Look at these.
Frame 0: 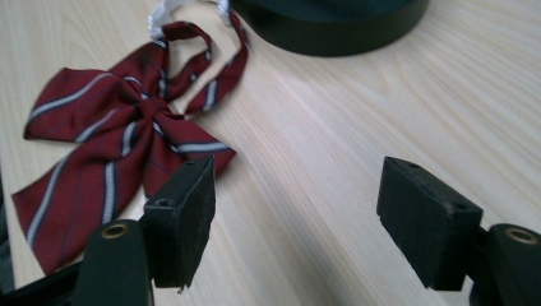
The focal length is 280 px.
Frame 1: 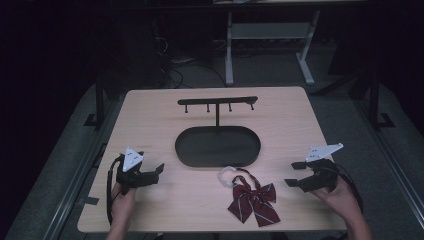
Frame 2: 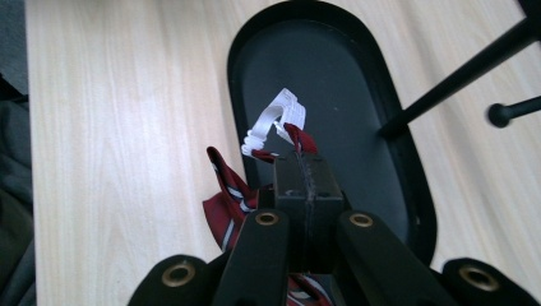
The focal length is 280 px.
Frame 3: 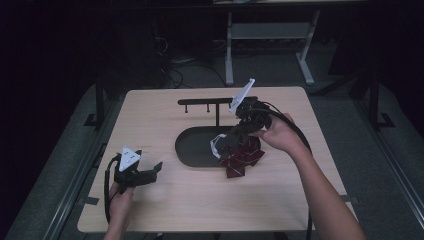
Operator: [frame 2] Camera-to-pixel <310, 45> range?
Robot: It's about 30.3 cm away.
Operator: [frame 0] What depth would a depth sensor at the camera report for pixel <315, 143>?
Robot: It's about 16.8 cm away.
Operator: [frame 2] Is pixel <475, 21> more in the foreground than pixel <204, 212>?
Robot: no
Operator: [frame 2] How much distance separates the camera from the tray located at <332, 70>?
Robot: It's 29.6 cm away.
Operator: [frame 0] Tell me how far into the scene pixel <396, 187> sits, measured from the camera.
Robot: It's about 8.7 cm away.
